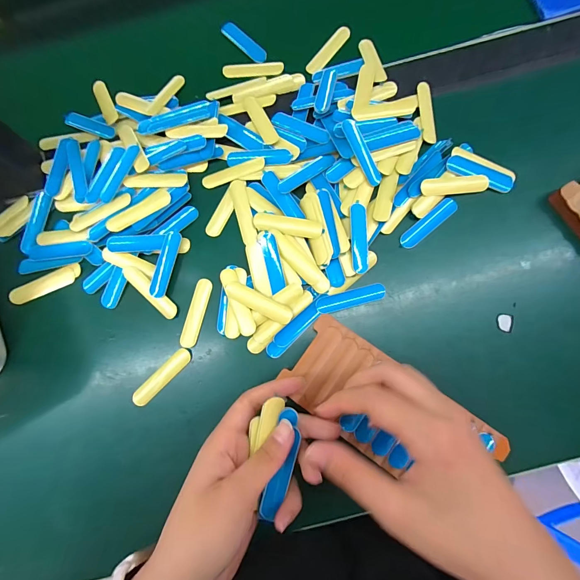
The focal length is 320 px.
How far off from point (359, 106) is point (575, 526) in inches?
37.73

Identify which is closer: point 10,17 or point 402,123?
point 402,123

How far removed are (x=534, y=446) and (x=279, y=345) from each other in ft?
0.731

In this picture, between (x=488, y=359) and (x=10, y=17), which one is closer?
(x=488, y=359)

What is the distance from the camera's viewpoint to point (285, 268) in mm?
288

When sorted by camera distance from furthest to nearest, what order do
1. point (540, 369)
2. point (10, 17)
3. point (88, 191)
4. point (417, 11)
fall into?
point (10, 17)
point (417, 11)
point (88, 191)
point (540, 369)

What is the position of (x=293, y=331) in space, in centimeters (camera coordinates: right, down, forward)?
(0.3, 3.6, 28.1)

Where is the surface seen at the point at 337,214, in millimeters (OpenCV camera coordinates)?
(42, -68, 287)

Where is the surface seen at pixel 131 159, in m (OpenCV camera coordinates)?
(-0.152, -0.125, 0.309)

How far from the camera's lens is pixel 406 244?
292 millimetres

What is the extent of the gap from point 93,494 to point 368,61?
473mm

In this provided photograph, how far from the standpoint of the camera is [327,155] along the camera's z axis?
30.2 cm

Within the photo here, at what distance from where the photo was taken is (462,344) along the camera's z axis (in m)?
0.280

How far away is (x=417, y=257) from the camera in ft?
0.961

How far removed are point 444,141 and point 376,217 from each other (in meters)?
0.098

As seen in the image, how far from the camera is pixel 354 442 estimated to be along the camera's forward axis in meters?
0.258

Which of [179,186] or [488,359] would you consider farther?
[179,186]

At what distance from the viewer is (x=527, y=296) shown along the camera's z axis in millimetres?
277

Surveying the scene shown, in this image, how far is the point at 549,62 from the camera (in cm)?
31.4

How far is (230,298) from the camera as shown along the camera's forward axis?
29.0 centimetres

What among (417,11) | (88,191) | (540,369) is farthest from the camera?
(417,11)

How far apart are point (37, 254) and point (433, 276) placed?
1.223 ft

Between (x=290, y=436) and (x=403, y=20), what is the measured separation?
25.88 inches
